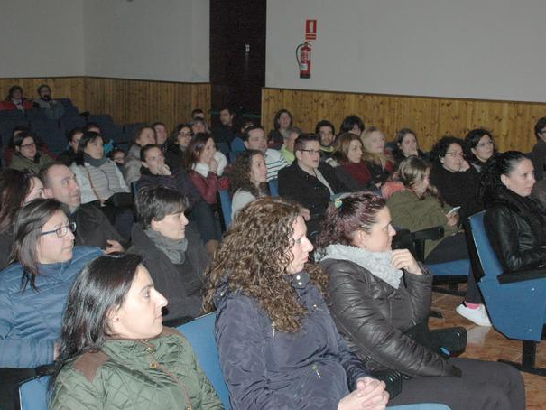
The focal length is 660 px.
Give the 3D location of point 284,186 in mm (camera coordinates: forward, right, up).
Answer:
(5312, 95, 150)

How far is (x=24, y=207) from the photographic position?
2554 millimetres

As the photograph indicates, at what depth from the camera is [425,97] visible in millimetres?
9761

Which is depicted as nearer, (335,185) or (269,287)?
(269,287)

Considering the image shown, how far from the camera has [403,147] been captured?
270 inches

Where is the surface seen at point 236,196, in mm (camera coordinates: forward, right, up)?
(4674, -256, 61)

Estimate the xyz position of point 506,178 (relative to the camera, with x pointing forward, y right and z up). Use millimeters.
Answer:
(3908, 1394, 159)

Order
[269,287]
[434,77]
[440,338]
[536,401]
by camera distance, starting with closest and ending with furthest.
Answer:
1. [269,287]
2. [440,338]
3. [536,401]
4. [434,77]

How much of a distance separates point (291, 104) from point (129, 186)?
5561 millimetres

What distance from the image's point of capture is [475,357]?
153 inches

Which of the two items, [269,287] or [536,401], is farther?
[536,401]

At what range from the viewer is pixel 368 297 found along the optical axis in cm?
251

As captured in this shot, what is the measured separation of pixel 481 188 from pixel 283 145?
3515 millimetres

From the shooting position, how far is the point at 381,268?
2625 mm

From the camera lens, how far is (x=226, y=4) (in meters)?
12.9

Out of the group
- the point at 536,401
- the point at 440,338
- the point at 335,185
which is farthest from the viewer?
the point at 335,185

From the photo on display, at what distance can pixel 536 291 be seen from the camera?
346 centimetres

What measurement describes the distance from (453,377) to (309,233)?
2.29 metres

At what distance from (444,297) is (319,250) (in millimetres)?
2558

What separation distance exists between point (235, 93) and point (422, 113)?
15.1 feet

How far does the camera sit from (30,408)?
1707 millimetres

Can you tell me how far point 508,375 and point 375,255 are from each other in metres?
0.71
